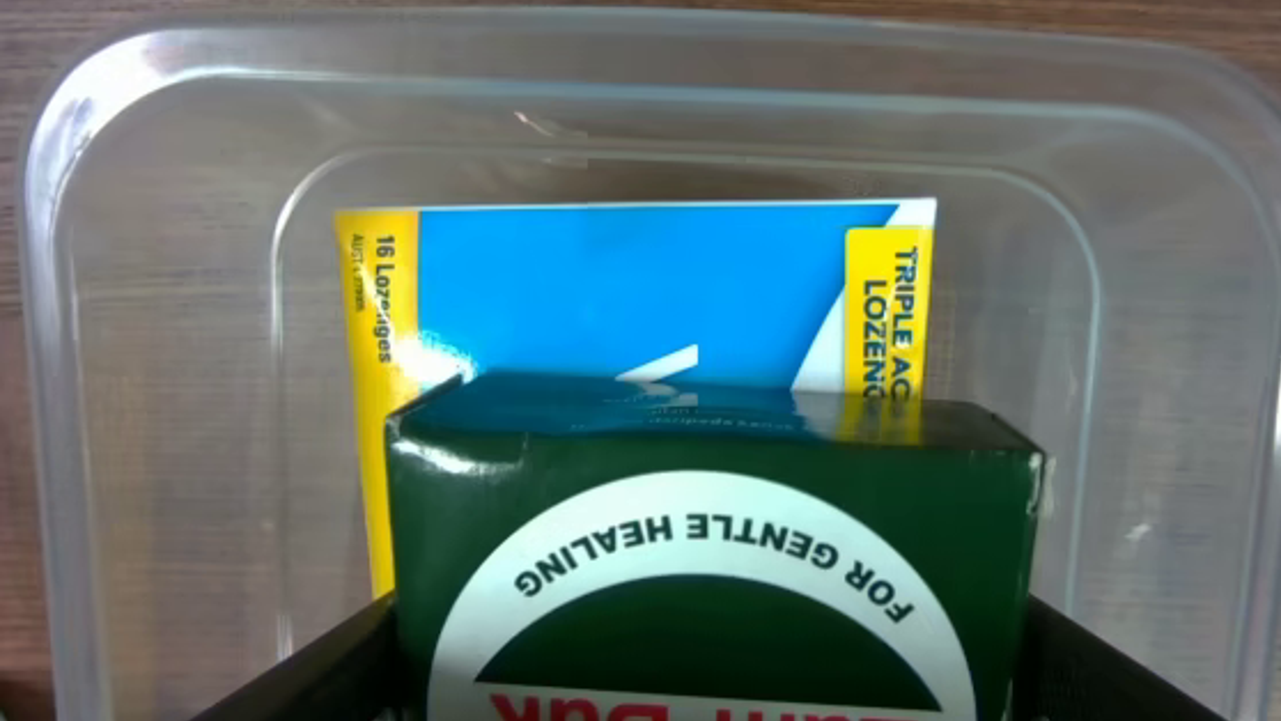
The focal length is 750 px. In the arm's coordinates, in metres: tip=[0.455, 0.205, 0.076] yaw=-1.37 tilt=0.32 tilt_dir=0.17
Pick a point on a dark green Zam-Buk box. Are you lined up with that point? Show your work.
Dark green Zam-Buk box: at (717, 566)
Where the gripper would land: (726, 619)
Offset right in the image ≈ -0.001 m
Offset up in the image ≈ 0.015 m
Image right, in the arm's axes = (cos(yaw), sin(yaw)) = (cos(-1.37), sin(-1.37)) = (0.199, -0.980)
Image up, in the arm's axes = (-sin(yaw), cos(yaw)) = (0.980, 0.199)
Move = offset right × image right + offset up × image up = -0.001 × (0.199, -0.980) + 0.015 × (0.980, 0.199) = (0.015, 0.004) m
Target = tip + move = (0.455, 0.205) + (0.015, 0.004) = (0.470, 0.209) m
Length of the move = √(0.015² + 0.004²) = 0.016 m
Lined up (within 0.02 m)? 0.016 < 0.02, so yes
